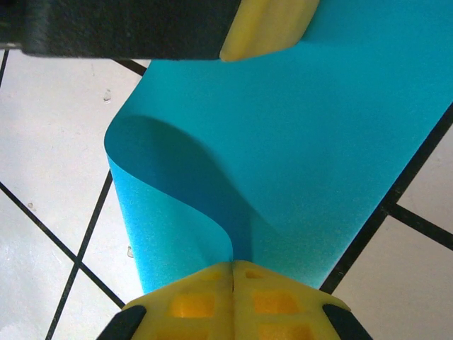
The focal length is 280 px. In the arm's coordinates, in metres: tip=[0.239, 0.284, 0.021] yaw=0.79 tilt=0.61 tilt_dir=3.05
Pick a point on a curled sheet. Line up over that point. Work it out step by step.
Curled sheet: pixel (262, 159)
Spot straight below the gripper: (244, 265)
Error right in the picture ≈ 0.009 m
Error up in the picture ≈ 0.038 m
Picture right, in the arm's axes = (cos(yaw), sin(yaw)) = (cos(0.79), sin(0.79)) = (0.704, 0.710)
Picture up, in the arm's axes = (-sin(yaw), cos(yaw)) = (-0.710, 0.704)
Move = error right × picture right + error up × picture up = 0.009 × (0.704, 0.710) + 0.038 × (-0.710, 0.704) = (-0.021, 0.033) m
Target = tip + move = (0.239, 0.284) + (-0.021, 0.033) = (0.218, 0.317) m
Length of the move = √((-0.021)² + 0.033²) = 0.039 m
Lined up already (within 0.02 m)? 0.039 ≥ 0.02, so no
